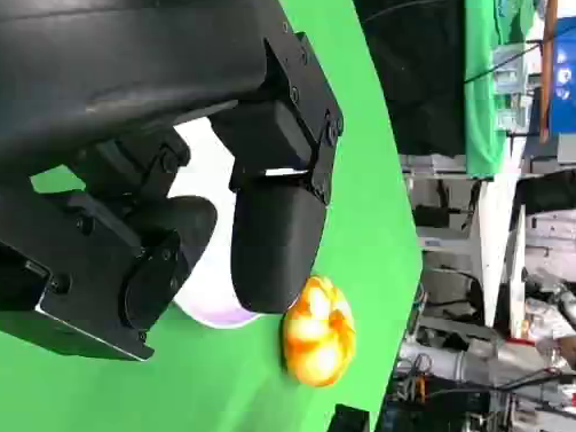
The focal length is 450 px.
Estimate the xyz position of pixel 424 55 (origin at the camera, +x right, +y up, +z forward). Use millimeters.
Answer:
(270, 320, 897)

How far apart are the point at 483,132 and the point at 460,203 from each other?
8.595 ft

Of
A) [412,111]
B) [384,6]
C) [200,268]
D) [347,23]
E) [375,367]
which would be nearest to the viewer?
[200,268]

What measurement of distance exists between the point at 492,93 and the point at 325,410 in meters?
0.72

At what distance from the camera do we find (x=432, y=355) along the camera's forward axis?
105.88 inches

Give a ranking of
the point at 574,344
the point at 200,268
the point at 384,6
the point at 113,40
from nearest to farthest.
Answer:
1. the point at 113,40
2. the point at 200,268
3. the point at 384,6
4. the point at 574,344

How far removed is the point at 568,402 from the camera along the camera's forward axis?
2.39 m

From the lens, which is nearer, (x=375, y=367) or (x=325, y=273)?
(x=325, y=273)

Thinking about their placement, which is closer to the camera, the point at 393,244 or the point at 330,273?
the point at 330,273

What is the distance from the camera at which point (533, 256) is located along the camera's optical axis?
14.675ft

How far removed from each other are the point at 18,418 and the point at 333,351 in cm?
27.3

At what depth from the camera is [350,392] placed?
1.897ft

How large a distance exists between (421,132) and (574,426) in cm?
278.5

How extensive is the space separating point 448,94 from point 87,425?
0.90 metres

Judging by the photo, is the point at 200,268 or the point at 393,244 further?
the point at 393,244

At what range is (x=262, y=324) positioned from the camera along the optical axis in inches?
15.66

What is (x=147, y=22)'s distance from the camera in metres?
0.07

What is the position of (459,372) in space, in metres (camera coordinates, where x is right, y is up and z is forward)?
(0.983, -0.903, 2.609)

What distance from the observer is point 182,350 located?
314mm

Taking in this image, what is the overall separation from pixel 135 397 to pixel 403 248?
1.798 ft

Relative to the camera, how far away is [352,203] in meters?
0.55

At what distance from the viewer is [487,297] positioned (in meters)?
1.44

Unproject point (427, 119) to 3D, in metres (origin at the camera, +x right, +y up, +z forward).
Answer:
(0.309, 0.214, 1.006)
